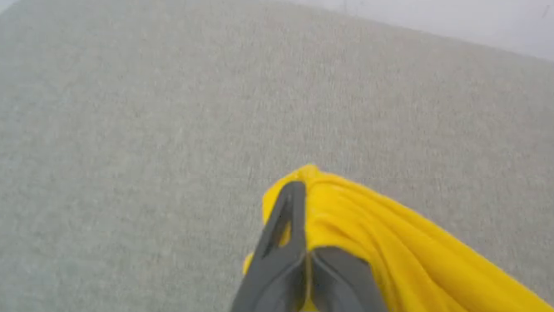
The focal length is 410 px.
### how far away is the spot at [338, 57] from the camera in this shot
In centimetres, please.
Maybe 31.3 cm.

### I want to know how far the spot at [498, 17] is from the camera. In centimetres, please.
That's 50.7 cm.

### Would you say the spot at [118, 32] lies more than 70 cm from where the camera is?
No.

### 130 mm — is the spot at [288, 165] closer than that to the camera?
No.

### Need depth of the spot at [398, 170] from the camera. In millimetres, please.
Estimated at 242 mm.

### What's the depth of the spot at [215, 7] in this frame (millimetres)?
It's about 344 mm away.

